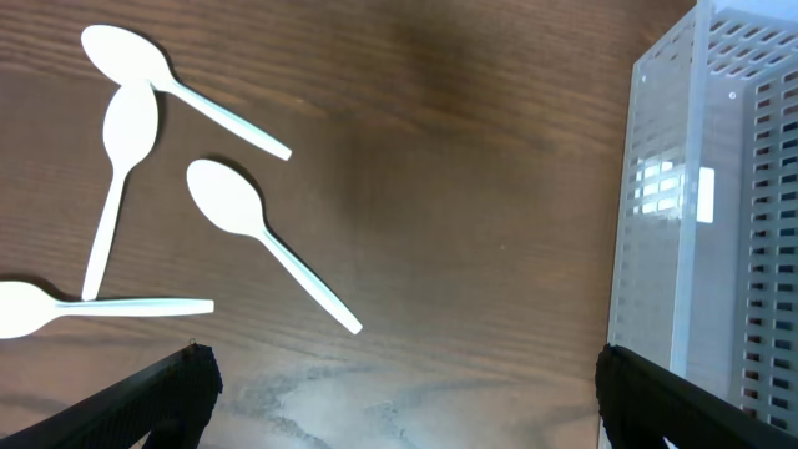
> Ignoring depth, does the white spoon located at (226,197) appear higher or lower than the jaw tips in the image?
Higher
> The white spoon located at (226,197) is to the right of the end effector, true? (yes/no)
No
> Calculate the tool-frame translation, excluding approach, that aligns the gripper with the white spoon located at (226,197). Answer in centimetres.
12.9 cm left, then 4.0 cm down
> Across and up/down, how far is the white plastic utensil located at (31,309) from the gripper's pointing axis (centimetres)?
25.7 cm left, then 10.3 cm down
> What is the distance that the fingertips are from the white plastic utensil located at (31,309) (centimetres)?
31.6 cm
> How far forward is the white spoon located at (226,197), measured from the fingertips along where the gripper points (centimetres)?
20.4 cm
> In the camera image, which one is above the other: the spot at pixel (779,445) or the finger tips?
The finger tips
